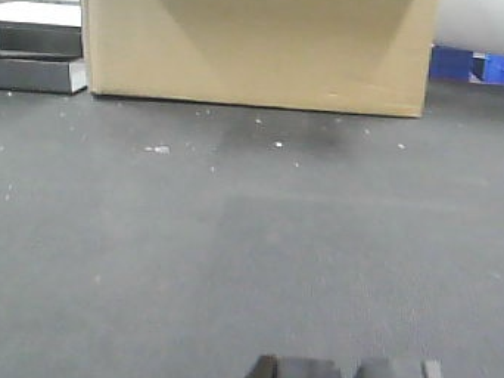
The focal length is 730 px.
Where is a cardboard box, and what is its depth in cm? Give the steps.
Position in the image: (311, 19)
Endpoints: (86, 23), (434, 23)
Apparent span = 434 - 86 = 348 px
Physical span ~ 43.5 cm
Distance from the camera = focal length * physical span / apparent span = 730 * 43.5 / 348 = 91.2 cm
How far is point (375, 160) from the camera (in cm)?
78.0
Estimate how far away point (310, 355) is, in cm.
39.3
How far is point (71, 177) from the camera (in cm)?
64.1
